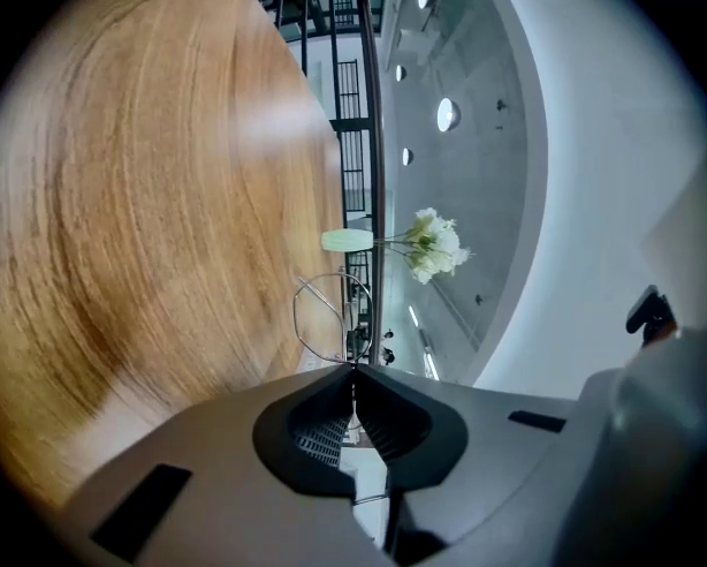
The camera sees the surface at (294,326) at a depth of 25 cm.
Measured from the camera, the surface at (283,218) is 21 cm away.
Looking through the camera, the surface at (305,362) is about 26 cm away.
